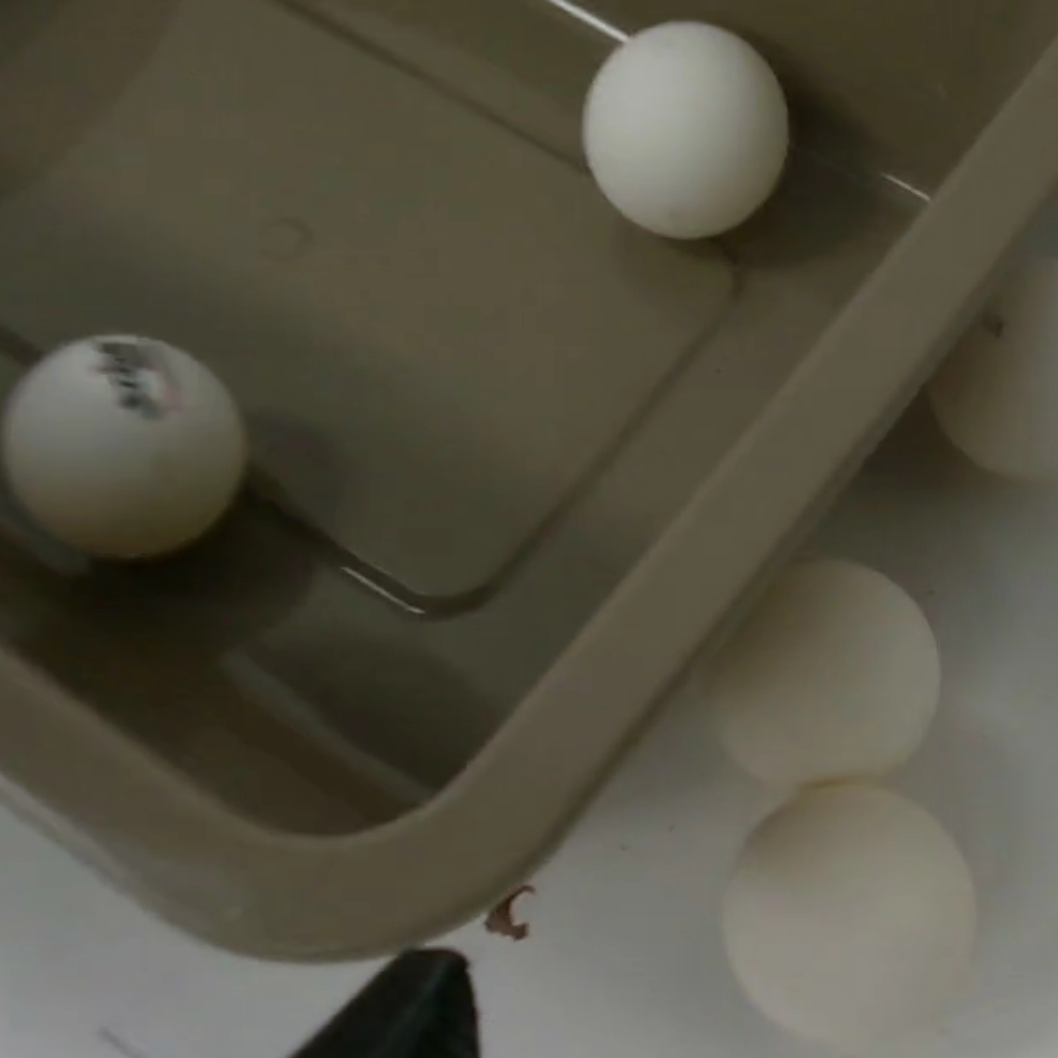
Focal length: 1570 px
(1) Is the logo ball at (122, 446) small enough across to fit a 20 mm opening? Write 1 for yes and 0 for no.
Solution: 0
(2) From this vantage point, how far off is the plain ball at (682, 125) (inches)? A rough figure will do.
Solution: Maybe 12 in.
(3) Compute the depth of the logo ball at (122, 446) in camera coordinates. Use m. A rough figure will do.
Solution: I'd estimate 0.27 m.
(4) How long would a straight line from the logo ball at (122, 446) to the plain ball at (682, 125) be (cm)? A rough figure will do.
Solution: My estimate is 12 cm.
